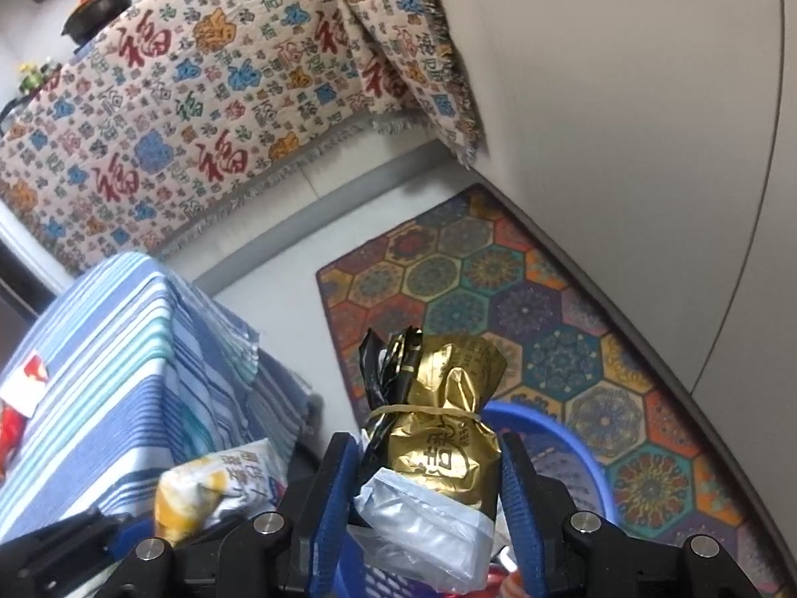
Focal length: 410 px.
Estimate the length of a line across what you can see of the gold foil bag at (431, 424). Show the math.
Real size ≈ 2.7 cm
Edges: (394, 422), (487, 428)
Apparent size = sqrt((487 - 394)^2 + (428 - 422)^2) = 93 px
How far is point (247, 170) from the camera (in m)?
0.87
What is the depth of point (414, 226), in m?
0.98
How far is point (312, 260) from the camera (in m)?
1.04
